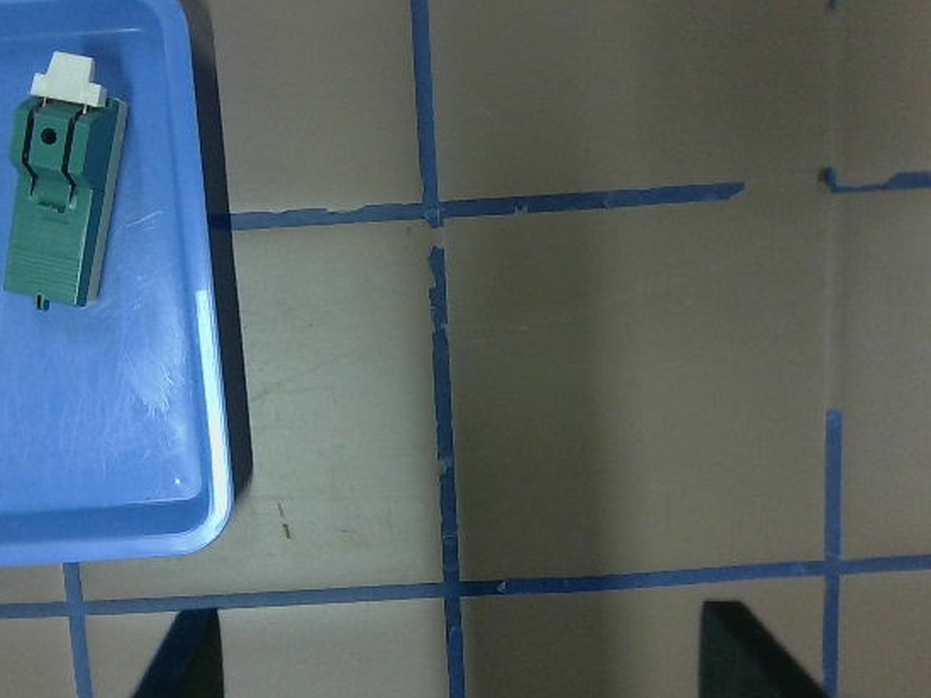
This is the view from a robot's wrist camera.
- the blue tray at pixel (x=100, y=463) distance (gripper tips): 38.0cm
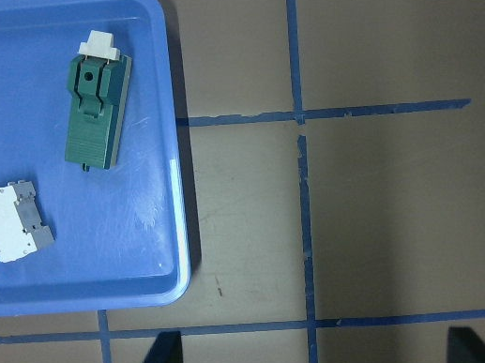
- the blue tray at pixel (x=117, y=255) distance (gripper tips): 38.3cm
